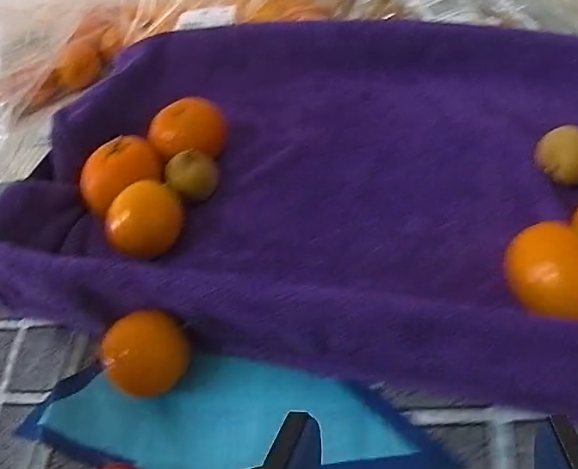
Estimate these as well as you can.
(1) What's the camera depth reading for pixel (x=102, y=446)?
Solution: 7.2 inches
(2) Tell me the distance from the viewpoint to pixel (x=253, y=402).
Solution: 7.2 inches
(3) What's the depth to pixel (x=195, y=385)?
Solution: 7.5 inches
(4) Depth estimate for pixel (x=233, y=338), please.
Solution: 7.3 inches
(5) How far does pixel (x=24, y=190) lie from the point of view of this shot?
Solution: 10.0 inches
